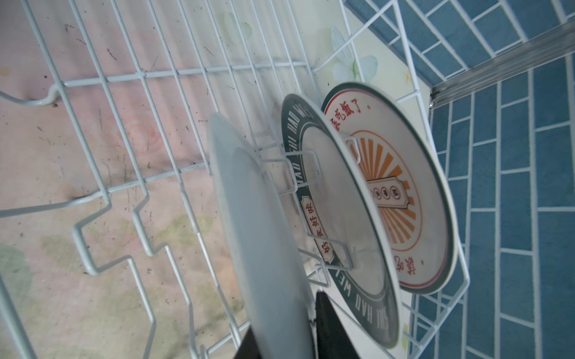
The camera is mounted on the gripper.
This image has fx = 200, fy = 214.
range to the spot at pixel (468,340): 13.1 in
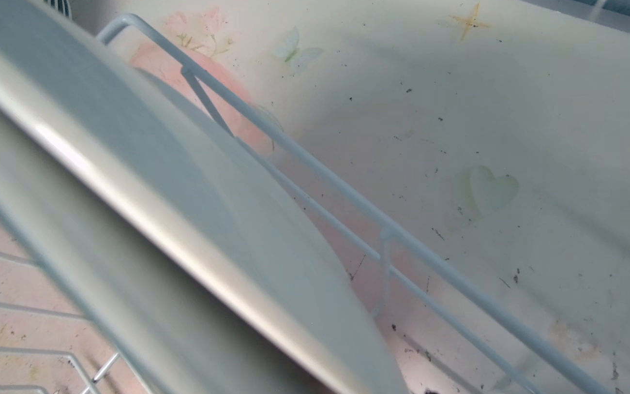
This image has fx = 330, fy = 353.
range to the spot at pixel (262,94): 11.7 in
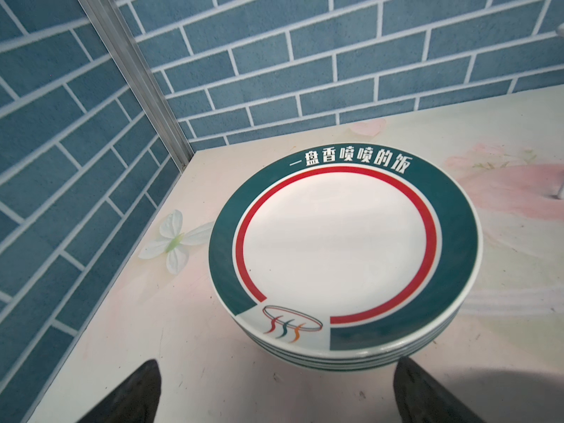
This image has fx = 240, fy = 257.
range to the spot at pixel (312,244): 8.3 in
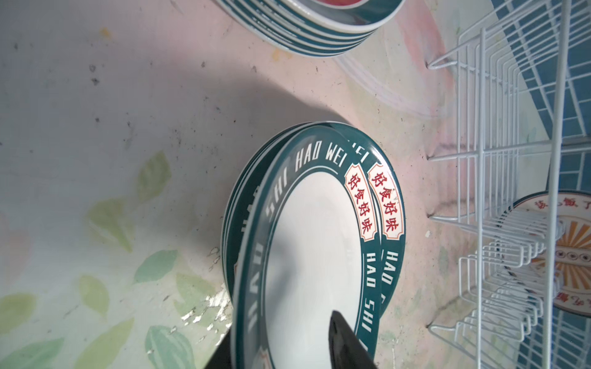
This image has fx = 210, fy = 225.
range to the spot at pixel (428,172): 11.2 in
